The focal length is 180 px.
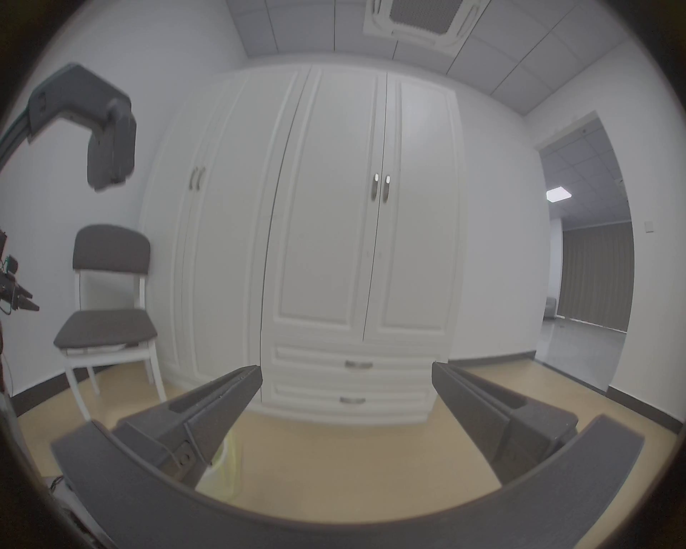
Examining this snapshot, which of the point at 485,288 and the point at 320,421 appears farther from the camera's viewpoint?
the point at 485,288

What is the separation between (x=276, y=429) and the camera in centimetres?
62.7

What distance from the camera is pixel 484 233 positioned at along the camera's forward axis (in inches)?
47.93

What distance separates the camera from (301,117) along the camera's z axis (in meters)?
0.64

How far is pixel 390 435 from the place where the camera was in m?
0.65

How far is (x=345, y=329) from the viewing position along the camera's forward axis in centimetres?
68.4

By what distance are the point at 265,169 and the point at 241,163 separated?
0.12 m

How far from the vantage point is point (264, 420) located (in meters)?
0.67

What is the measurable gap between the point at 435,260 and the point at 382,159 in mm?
453

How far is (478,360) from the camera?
1284 mm

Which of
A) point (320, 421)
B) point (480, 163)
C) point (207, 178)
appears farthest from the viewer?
point (480, 163)

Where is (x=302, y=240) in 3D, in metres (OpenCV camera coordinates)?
(-0.147, -0.125, 0.664)

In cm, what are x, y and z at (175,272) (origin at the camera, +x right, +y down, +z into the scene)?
(-73.8, -1.0, 64.7)

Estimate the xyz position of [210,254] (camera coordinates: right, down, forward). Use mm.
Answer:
(-533, -81, 652)

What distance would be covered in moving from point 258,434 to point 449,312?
94.5 cm

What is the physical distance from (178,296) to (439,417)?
140.4 cm

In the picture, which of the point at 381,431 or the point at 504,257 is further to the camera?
the point at 504,257

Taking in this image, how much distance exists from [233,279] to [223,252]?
0.12m

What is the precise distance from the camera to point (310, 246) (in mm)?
666

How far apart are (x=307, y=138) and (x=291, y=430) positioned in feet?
4.05

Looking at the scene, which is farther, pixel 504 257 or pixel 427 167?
pixel 504 257

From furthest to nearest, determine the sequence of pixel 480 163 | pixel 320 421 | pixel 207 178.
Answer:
1. pixel 480 163
2. pixel 320 421
3. pixel 207 178

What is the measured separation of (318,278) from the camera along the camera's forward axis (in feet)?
2.21
